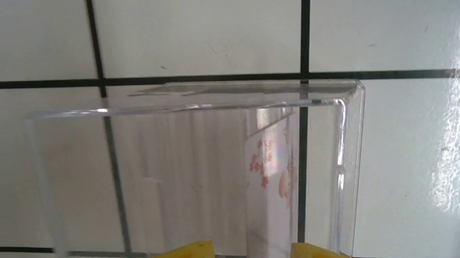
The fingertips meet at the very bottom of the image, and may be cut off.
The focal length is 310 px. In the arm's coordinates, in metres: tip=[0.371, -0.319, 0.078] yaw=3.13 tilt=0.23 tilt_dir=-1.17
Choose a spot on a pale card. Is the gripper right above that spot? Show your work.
Pale card: at (269, 190)
Where the gripper would land: (256, 228)
Error right in the picture ≈ 0.004 m
Error up in the picture ≈ 0.010 m
Picture right, in the arm's axes = (cos(yaw), sin(yaw)) = (cos(3.13), sin(3.13)) = (-1.000, 0.012)
Picture up, in the arm's axes = (-sin(yaw), cos(yaw)) = (-0.012, -1.000)
Move = error right × picture right + error up × picture up = 0.004 × (-1.000, 0.012) + 0.010 × (-0.012, -1.000) = (-0.004, -0.010) m
New position = tip + move = (0.371, -0.319) + (-0.004, -0.010) = (0.367, -0.329) m
Distance to move = √((-0.004)² + (-0.010)²) = 0.011 m
Lined up (within 0.02 m)? 0.011 < 0.02, so yes
